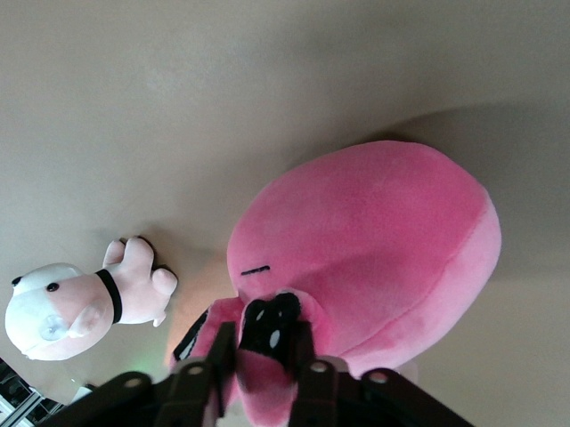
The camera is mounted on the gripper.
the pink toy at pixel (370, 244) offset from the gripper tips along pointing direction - 2.5 centimeters
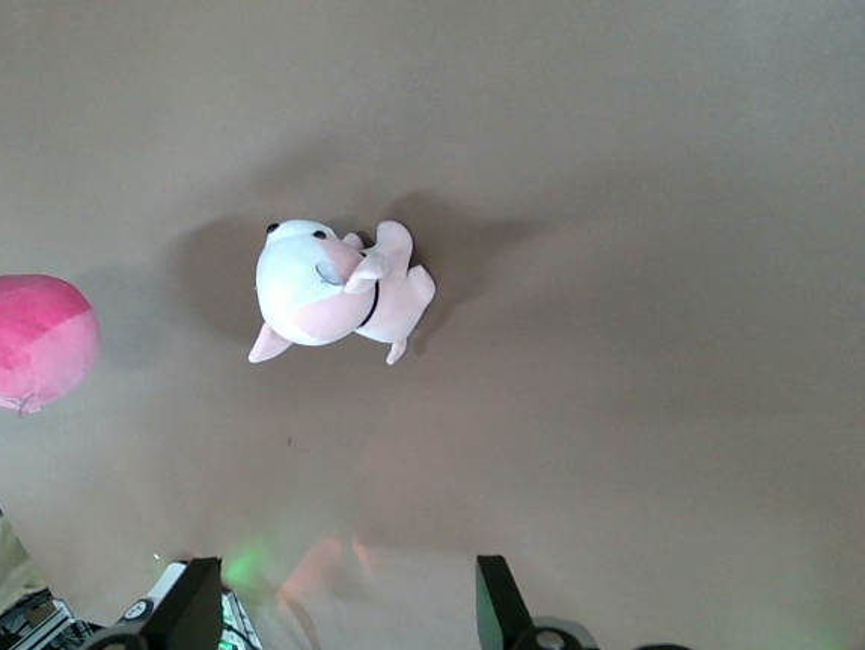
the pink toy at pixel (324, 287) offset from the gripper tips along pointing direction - 33.3 centimeters
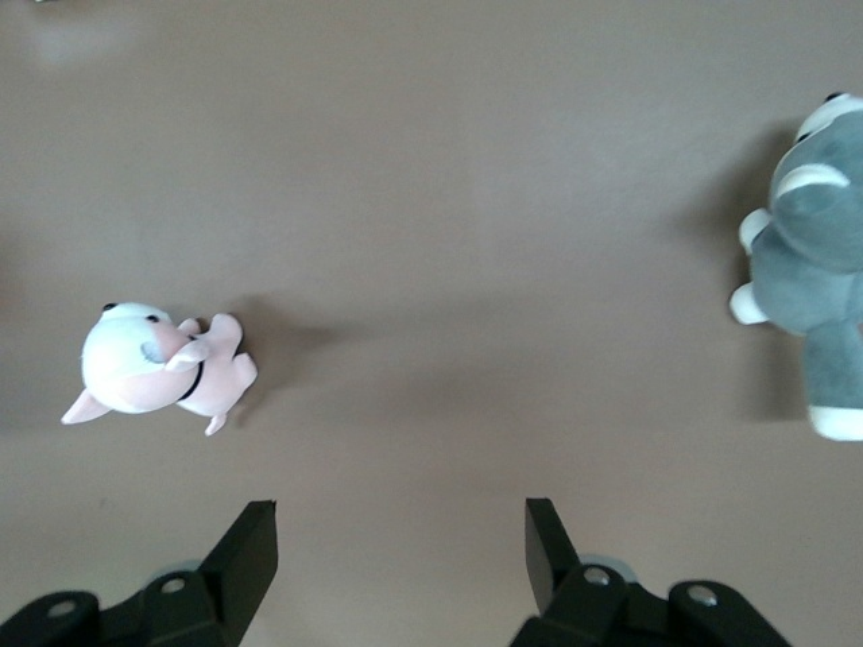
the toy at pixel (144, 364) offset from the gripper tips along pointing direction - 33.8 centimeters
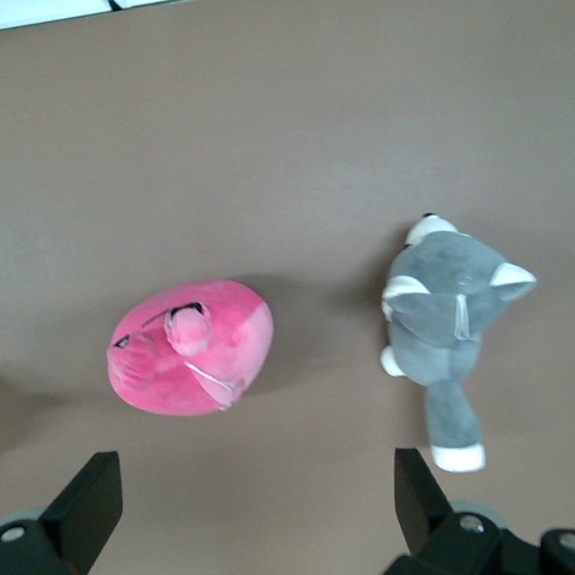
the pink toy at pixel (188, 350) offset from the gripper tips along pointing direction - 24.6 centimeters
